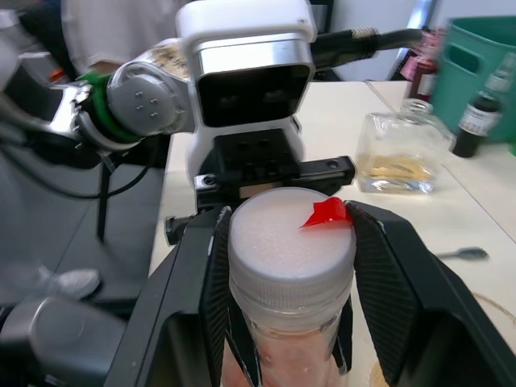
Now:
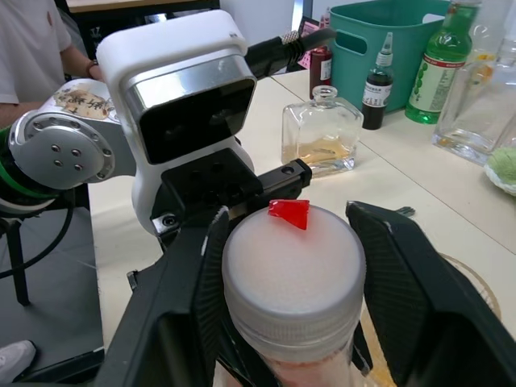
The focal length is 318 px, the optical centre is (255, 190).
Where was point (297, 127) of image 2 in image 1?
[376, 137]
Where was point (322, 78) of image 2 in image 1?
[420, 92]
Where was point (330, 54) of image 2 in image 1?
[438, 69]
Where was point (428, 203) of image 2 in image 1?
[507, 251]
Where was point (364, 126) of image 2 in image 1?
[453, 152]
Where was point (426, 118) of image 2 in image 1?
out of view
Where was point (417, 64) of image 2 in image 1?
out of view
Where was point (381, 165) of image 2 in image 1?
[462, 197]
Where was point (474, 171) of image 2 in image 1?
out of view
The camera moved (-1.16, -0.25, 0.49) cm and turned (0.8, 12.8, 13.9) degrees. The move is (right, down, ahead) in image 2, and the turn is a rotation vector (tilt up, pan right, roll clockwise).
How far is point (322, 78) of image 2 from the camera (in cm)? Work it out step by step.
Same point in image 1: (420, 92)
Lens distortion: small
Without the rotation = (420, 92) rotated by (-0.8, -12.8, -13.9) degrees = (313, 78)
Parallax in x = 313 - 322 = -9 px, too small to triangulate
Depth ≈ 56.3 cm
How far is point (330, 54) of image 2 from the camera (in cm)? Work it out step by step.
Same point in image 1: (438, 69)
Lens distortion: small
Without the rotation = (438, 69) rotated by (-0.8, -12.8, -13.9) degrees = (323, 55)
Parallax in x = 323 - 330 = -7 px, too small to triangulate
Depth ≈ 54.4 cm
